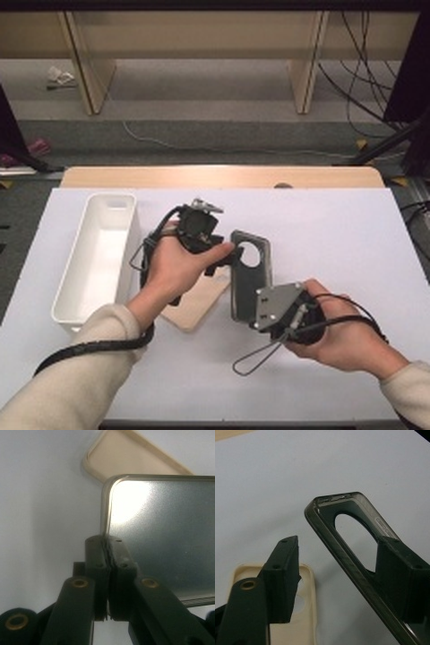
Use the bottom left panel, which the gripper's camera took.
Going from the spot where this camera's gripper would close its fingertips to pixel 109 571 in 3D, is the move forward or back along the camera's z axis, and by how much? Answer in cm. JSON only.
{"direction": "back", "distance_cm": 3.7}

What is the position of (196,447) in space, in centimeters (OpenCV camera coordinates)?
(12.3, -12.6, 28.6)

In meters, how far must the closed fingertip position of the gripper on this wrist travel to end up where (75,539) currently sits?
0.078

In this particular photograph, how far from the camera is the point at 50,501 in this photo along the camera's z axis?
185 millimetres

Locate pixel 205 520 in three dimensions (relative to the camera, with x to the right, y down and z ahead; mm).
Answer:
(49, -8, 105)

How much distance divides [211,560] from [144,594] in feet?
0.227

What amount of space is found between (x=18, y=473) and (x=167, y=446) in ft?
0.634

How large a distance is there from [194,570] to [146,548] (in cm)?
3.4

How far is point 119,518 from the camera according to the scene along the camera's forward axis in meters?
0.094

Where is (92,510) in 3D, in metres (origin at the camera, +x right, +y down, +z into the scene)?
(-0.016, -0.028, 0.201)

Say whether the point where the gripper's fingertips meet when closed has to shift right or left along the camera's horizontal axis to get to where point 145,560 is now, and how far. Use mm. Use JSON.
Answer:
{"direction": "right", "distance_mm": 24}

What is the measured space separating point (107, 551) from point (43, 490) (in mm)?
128

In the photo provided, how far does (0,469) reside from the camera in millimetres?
174

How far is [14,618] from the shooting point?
53 mm

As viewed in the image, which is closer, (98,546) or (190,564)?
(98,546)

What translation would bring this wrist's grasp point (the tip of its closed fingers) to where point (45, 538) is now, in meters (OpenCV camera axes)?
(-0.053, -0.005, 0.062)

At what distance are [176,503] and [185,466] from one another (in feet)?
0.654

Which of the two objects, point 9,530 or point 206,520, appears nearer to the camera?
point 206,520

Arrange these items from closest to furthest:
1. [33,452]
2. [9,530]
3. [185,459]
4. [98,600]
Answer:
[98,600] < [9,530] < [33,452] < [185,459]

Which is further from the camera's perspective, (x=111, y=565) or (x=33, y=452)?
(x=33, y=452)

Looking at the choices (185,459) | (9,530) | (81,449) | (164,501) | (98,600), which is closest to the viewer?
(98,600)

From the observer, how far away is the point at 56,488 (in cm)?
19.1

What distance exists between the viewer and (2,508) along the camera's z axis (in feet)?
0.545

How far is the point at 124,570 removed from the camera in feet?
0.239

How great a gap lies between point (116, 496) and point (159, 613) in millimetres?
54

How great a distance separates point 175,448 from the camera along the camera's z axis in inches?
10.62

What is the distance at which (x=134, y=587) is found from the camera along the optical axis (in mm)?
69
